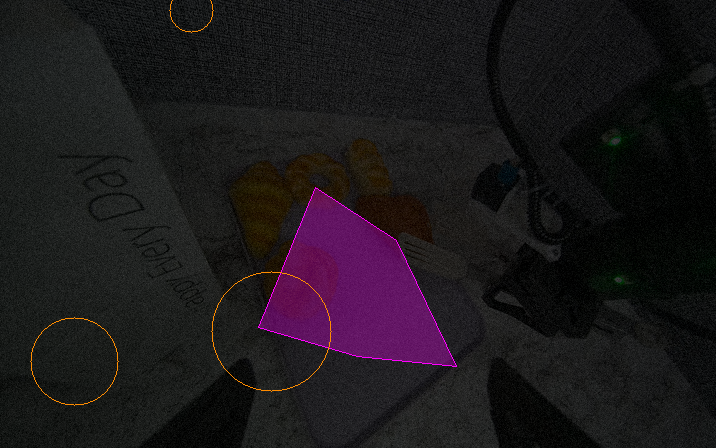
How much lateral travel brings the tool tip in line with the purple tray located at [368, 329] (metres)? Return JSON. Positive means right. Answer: {"right_m": 0.002}
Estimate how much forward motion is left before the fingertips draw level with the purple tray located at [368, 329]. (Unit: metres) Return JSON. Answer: {"estimate_m": 0.173}
